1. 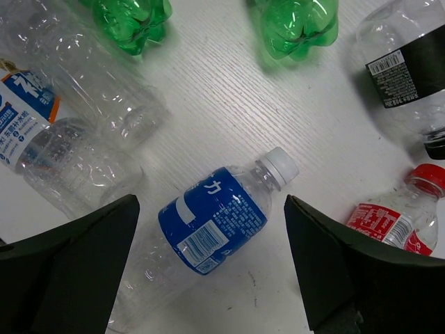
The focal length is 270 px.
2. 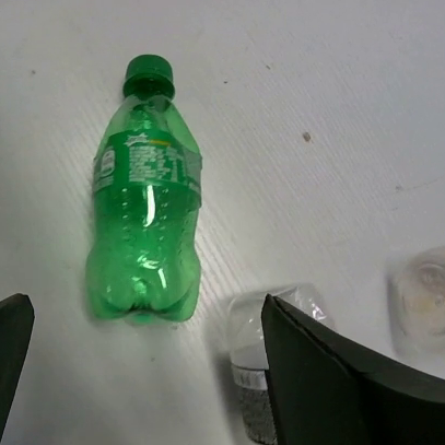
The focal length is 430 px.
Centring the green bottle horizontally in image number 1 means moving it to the left.
